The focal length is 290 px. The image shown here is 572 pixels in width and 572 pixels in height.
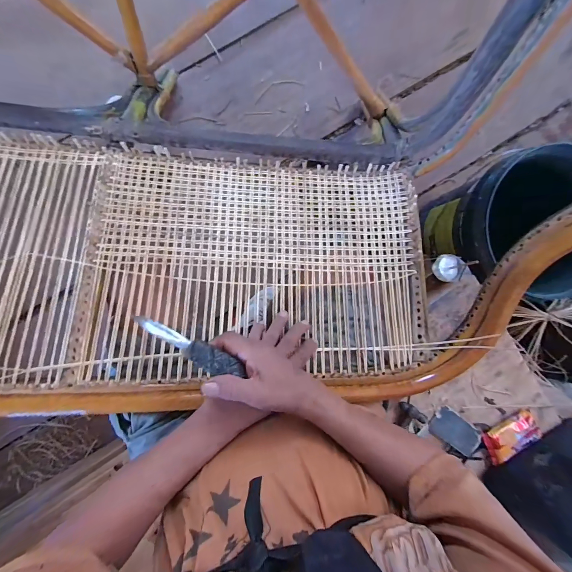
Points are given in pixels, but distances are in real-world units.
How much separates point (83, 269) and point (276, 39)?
77.1 centimetres

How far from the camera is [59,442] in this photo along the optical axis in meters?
0.80

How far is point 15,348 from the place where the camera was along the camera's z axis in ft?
1.26

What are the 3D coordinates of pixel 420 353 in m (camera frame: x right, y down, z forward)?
(0.208, 0.104, 0.448)

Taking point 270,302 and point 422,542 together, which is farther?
point 270,302

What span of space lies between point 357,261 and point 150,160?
384mm

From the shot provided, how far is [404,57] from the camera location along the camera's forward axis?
0.83 metres

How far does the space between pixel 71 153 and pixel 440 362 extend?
66.5 cm

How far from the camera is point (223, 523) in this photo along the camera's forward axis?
0.27m

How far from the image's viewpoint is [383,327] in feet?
1.50

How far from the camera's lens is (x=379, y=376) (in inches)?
17.35

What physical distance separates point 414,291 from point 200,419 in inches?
14.27

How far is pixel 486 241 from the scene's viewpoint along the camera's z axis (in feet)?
1.83

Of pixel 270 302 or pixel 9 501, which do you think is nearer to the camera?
pixel 270 302

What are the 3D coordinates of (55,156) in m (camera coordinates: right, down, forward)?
(-0.369, -0.207, 0.461)

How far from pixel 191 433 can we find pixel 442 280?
0.53 m

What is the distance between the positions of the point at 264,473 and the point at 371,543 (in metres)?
0.11

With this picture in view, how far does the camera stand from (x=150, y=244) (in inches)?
17.51

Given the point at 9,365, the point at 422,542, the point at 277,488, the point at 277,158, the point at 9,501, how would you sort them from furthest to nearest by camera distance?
the point at 9,501 → the point at 277,158 → the point at 9,365 → the point at 277,488 → the point at 422,542

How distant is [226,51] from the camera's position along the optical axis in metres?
0.74

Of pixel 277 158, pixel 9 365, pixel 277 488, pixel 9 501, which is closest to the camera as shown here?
pixel 277 488

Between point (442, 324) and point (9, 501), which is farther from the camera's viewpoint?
point (9, 501)

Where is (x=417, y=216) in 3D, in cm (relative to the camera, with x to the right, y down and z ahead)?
(22.3, -11.9, 49.2)
